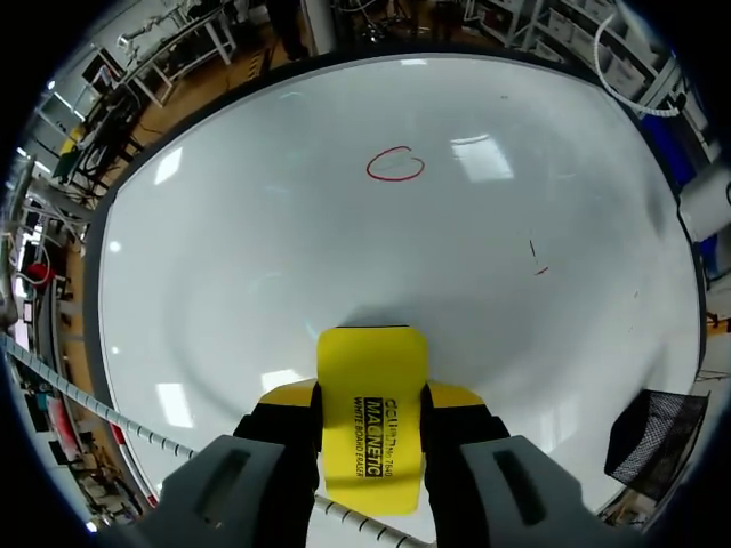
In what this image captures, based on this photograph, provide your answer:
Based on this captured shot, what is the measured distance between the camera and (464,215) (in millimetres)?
137

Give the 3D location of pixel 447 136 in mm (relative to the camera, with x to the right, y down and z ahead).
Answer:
(56, -106, 150)

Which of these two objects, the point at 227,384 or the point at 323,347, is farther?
the point at 227,384

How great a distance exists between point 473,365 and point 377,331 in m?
0.066

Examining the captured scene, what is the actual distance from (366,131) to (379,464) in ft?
0.667

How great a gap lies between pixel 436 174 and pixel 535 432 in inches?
7.35

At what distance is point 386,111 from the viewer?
0.158 metres

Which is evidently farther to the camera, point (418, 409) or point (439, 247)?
point (439, 247)

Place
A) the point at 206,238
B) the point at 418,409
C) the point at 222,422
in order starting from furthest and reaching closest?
the point at 206,238 > the point at 222,422 > the point at 418,409

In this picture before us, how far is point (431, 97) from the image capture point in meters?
0.159

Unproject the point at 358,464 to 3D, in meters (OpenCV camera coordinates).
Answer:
(-0.006, 0.081, 0.083)

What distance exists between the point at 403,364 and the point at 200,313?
0.141 meters

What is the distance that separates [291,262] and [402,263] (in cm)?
6.5

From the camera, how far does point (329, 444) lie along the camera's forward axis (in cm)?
8.5

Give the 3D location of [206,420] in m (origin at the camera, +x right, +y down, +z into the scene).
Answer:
(-0.122, 0.104, 0.123)

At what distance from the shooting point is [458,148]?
0.147 m

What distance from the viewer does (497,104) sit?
0.156 m

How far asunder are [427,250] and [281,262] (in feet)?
0.287

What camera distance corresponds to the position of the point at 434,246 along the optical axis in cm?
13.5

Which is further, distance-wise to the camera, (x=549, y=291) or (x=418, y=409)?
(x=549, y=291)

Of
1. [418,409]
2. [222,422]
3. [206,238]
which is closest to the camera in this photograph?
[418,409]

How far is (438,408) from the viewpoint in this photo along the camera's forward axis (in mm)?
76

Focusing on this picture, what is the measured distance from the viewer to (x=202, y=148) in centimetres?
16.9
